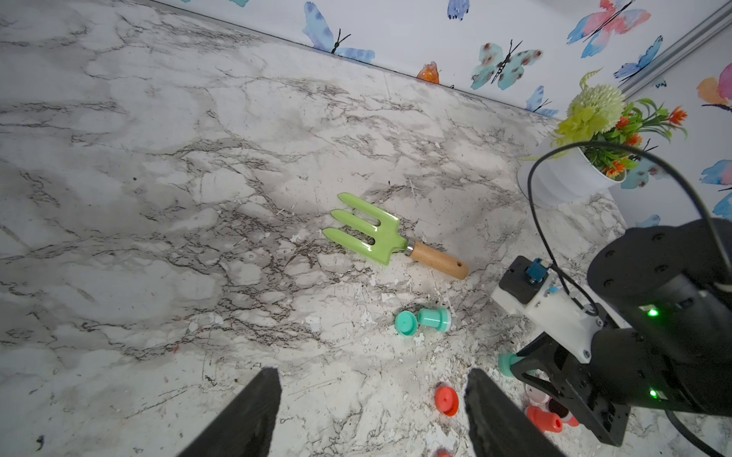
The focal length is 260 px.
Guess how far the teal stamp @ (x=433, y=319) is from the lens.
Roughly 298 mm
How far is the point at (x=106, y=321) from the marble table @ (x=158, y=197)?
Roughly 111 mm
Guess how far the red cap @ (x=446, y=400) is from the lens.
Roughly 286 mm
Under 400 mm from the camera, the teal cap @ (x=406, y=323)?
Yep
Give me the depth of the green fork @ (x=368, y=233).
Roughly 324 mm
